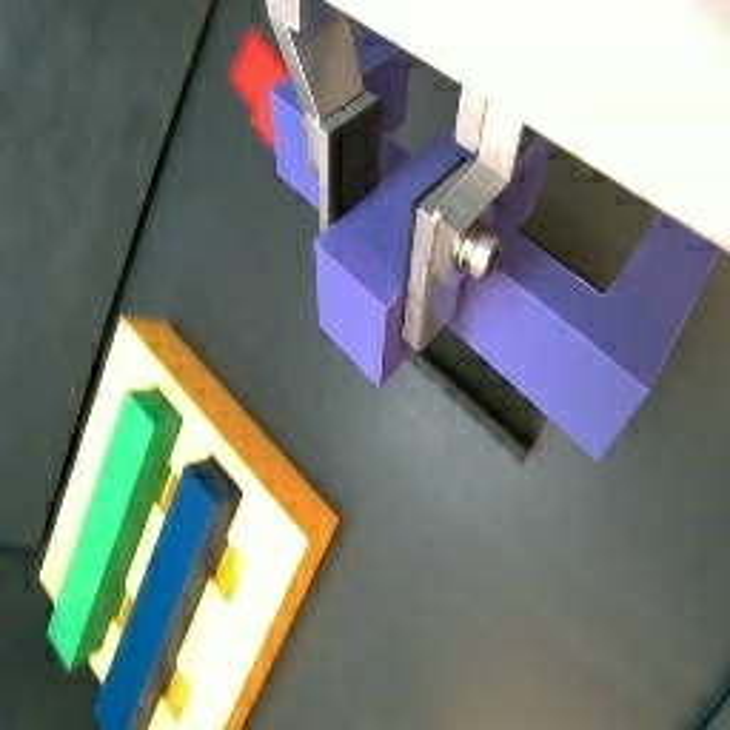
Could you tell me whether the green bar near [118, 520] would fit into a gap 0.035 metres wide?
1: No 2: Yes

1

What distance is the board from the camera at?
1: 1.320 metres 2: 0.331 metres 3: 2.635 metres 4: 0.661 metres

2

